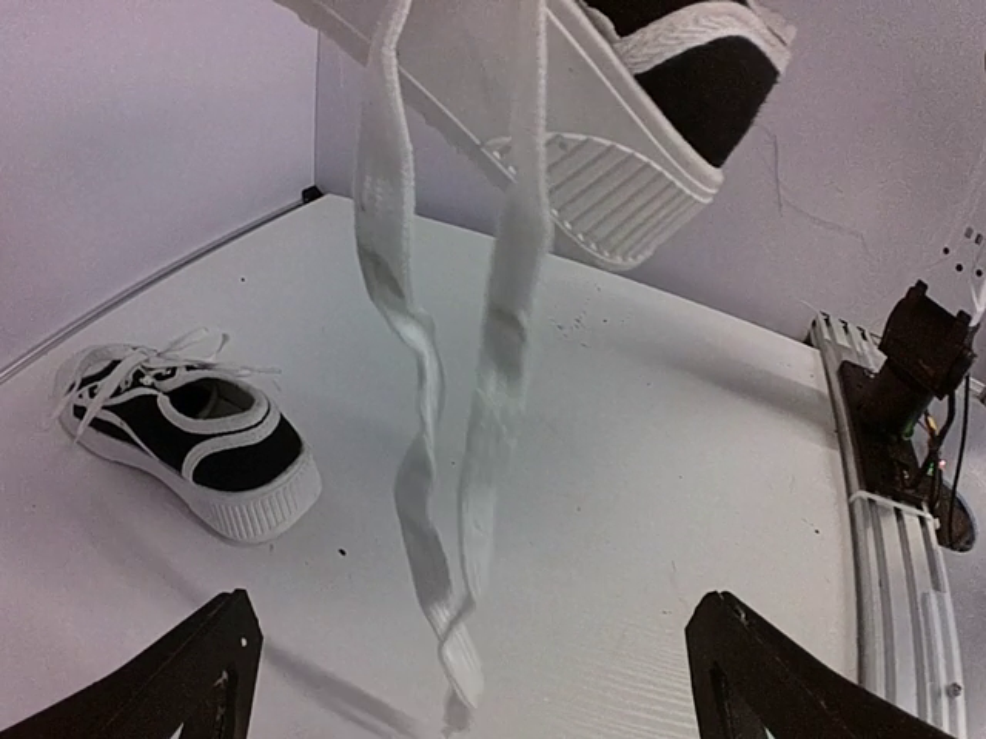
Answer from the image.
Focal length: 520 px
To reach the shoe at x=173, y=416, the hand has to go left.
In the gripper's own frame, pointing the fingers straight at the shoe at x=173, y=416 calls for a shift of 16.8cm to the left and 4.9cm down.
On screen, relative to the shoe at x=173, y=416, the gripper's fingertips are lower.
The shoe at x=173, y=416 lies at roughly 25.2cm from the camera.
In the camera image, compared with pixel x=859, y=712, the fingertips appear higher.
